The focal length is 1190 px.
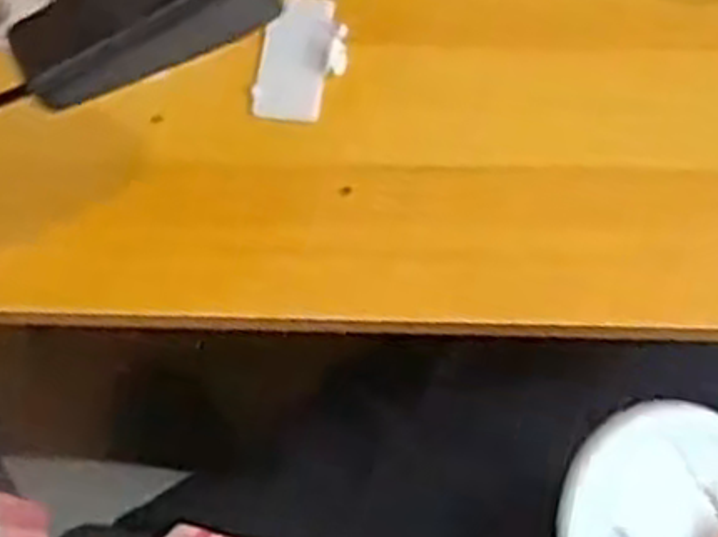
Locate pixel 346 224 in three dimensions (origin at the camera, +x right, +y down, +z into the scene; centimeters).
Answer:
(-0.4, -1.5, 39.5)

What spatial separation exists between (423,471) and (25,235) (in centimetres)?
15.2

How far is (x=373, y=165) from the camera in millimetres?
399

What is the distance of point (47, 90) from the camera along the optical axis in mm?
305

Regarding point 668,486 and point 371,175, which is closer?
point 668,486

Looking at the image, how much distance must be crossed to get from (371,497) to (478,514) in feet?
0.116

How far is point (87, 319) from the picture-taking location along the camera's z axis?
1.285ft

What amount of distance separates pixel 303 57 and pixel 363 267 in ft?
0.256

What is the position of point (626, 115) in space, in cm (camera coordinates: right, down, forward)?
(9.0, -5.1, 39.7)

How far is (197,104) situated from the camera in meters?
0.405

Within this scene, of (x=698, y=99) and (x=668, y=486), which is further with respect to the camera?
(x=698, y=99)

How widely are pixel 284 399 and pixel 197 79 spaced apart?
0.118 meters

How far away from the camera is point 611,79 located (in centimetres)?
40.3

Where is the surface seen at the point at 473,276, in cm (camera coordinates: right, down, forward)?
(3.7, 0.2, 38.7)

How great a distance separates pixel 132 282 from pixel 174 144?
0.159 ft

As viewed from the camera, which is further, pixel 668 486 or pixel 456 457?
pixel 456 457

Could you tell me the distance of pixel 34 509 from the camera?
0.376 metres

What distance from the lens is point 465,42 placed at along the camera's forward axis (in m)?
0.412

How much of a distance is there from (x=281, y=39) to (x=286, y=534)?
6.51 inches

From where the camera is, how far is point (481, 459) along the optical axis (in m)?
0.405

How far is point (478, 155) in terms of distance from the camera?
39.7 cm
